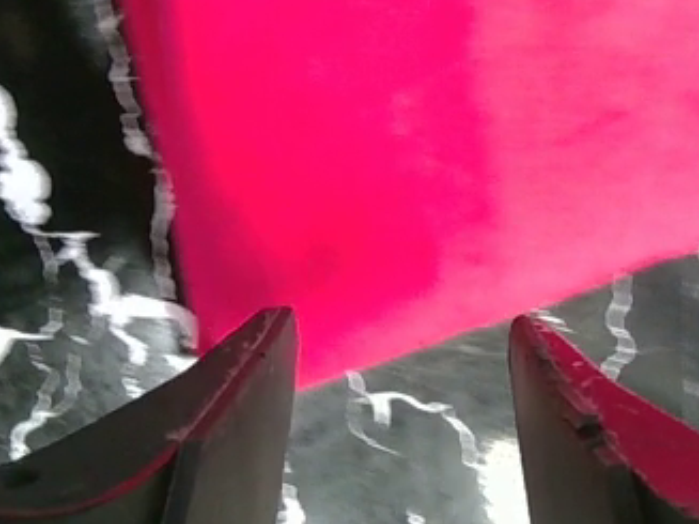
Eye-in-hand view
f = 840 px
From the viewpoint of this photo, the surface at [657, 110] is 18 centimetres away.
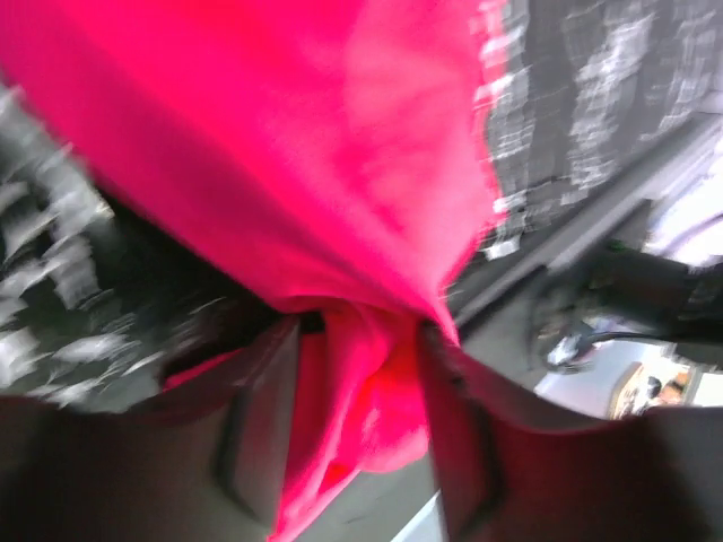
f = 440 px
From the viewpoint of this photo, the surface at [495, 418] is 7 centimetres away.
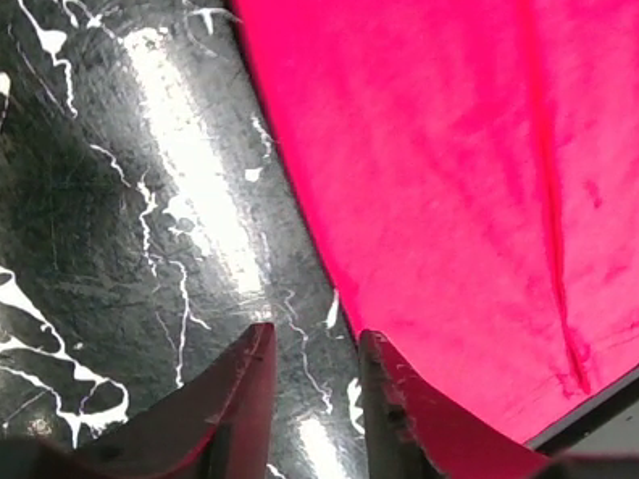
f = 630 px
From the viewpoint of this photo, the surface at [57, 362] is 23 centimetres away.
